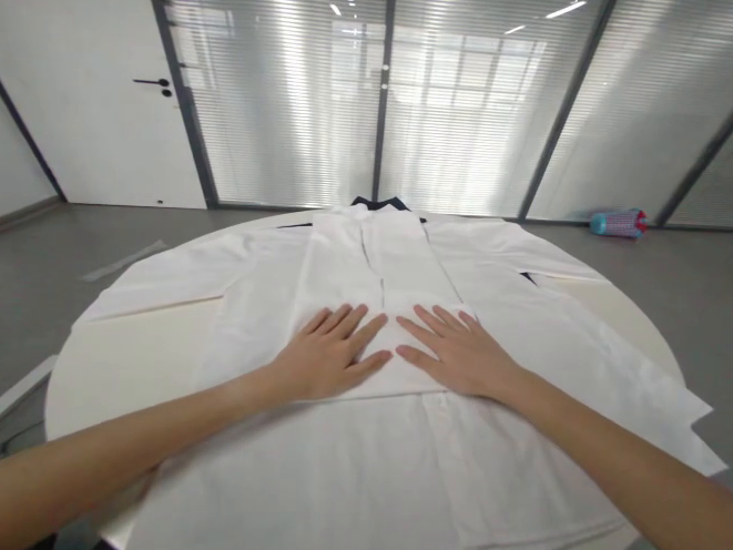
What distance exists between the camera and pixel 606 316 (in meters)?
0.511

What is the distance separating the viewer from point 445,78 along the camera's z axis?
19.926 ft

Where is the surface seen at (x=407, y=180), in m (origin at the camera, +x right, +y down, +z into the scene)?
(0.628, -1.898, 5.075)

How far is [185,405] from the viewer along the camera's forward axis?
1.125 feet

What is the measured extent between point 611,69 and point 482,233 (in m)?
3.458

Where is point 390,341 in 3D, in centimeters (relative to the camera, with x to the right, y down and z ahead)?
(3.0, 10.2, 43.3)

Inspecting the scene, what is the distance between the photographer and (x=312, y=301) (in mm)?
515

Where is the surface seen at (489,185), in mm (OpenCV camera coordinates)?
(2264, -2179, 6068)

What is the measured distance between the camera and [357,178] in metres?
5.161

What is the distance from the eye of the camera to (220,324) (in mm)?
492

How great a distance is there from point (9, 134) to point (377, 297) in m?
2.899

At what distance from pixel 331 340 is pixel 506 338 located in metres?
0.224

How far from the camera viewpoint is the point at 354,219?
0.715m

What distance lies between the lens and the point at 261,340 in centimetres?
46.7

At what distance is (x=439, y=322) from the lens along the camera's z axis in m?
0.470
